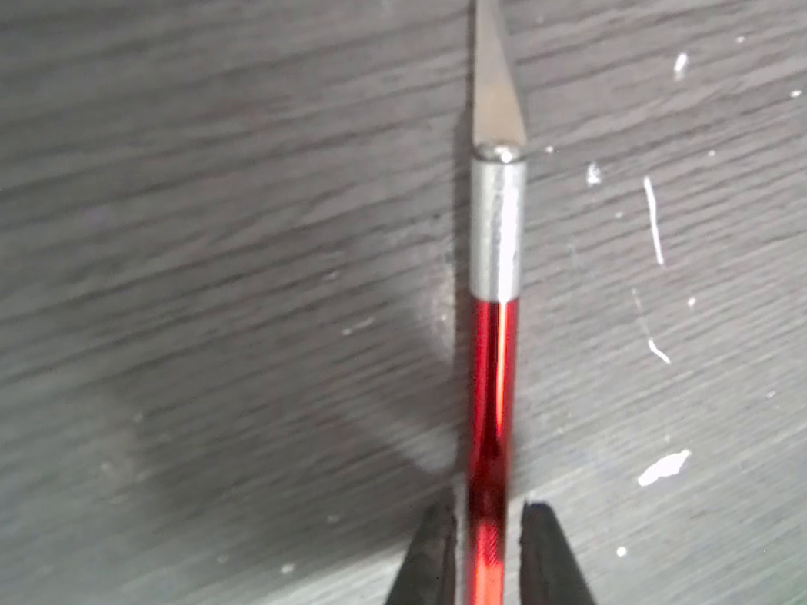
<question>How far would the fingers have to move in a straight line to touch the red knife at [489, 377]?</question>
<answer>About 1.3 inches.</answer>
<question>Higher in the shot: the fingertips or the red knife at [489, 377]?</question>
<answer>The red knife at [489, 377].</answer>
